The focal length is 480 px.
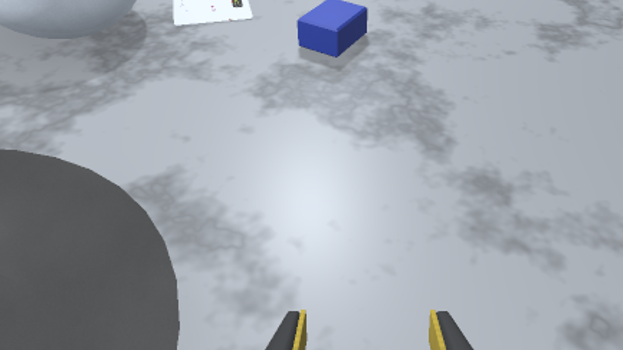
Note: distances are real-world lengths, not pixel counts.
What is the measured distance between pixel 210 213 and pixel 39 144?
0.339ft

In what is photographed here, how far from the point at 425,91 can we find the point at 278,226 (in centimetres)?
13.1

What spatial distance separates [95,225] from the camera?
18.6cm

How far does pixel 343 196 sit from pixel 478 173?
0.223ft

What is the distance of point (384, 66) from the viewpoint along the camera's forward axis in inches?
11.81

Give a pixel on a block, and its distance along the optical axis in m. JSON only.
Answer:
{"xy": [333, 26], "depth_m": 0.298}

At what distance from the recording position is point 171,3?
0.372m

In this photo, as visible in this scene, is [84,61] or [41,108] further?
[84,61]

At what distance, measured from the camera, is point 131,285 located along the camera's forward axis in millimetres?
164

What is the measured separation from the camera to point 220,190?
22.2 cm

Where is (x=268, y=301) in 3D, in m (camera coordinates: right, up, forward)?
(-0.016, -0.047, 0.177)

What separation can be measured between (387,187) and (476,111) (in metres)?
0.083

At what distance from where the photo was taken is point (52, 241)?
0.189 metres

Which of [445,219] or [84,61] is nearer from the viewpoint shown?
[445,219]

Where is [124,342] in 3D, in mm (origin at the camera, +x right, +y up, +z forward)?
(-57, -52, 151)

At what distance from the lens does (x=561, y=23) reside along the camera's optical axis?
341mm

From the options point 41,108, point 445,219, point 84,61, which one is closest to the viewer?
point 445,219

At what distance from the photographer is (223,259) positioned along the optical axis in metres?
0.193
